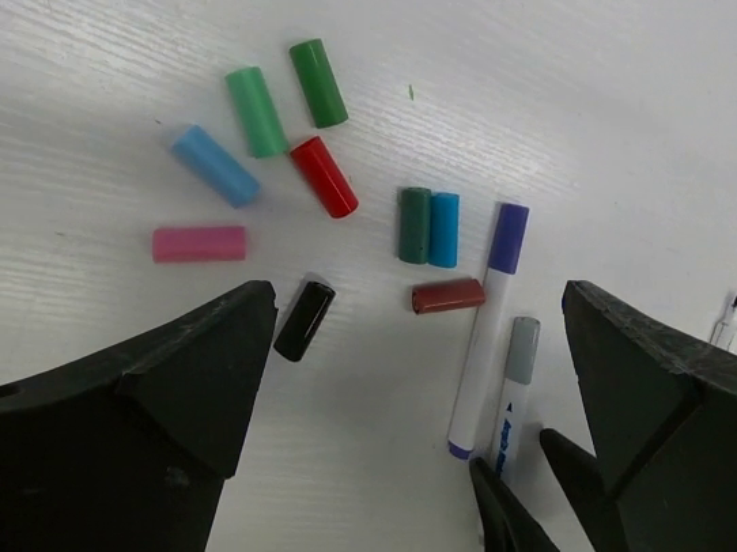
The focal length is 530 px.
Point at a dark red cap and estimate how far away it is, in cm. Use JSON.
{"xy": [313, 158], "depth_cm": 19.2}
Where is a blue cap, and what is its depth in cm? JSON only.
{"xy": [204, 157], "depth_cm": 17.8}
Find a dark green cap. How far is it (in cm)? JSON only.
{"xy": [309, 59], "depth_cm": 18.4}
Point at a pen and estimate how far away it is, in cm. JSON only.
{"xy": [726, 328], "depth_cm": 30.9}
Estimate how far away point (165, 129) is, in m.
0.178
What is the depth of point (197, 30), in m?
0.175
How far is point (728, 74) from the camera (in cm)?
27.6
